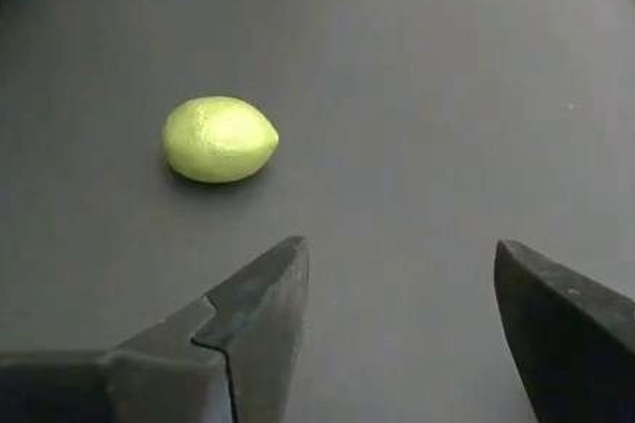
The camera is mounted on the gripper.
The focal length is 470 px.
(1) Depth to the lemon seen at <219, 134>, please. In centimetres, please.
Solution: 24.5 cm
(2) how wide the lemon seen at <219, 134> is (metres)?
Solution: 0.060 m
